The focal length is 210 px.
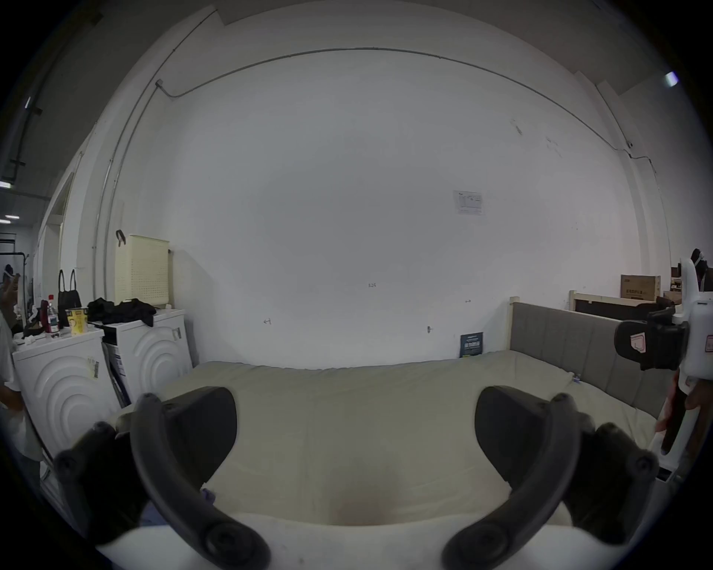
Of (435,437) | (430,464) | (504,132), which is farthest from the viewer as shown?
(504,132)

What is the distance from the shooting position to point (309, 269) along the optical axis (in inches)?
47.52

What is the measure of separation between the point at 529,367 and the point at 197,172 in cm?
251.2

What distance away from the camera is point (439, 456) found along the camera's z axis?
17.25 inches

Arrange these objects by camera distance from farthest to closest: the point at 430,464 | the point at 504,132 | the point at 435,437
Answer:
the point at 504,132 > the point at 435,437 > the point at 430,464

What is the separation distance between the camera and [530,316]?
37.57 inches

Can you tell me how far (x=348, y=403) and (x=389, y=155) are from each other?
1400 millimetres

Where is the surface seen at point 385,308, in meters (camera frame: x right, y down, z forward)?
(0.169, 0.131, 1.219)

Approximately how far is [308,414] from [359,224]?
1.00 metres

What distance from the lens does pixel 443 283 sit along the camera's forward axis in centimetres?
121.8

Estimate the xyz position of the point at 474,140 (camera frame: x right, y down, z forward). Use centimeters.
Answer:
(88.7, -109.2, 117.8)

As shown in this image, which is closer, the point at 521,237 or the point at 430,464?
the point at 430,464

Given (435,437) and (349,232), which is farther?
(349,232)

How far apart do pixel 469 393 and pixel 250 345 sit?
125.7 centimetres

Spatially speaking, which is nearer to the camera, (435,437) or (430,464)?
(430,464)

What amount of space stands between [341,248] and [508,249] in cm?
114.7

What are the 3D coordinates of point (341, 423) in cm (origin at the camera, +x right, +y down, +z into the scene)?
(-5.3, 48.4, 63.6)

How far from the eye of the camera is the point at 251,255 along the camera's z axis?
1202 millimetres

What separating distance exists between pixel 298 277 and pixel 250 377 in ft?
2.07

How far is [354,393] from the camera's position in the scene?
2.769 ft

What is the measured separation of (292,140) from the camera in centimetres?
117.0

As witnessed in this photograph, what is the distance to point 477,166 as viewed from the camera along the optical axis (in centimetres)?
118.7

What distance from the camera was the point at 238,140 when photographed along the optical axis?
1.16m
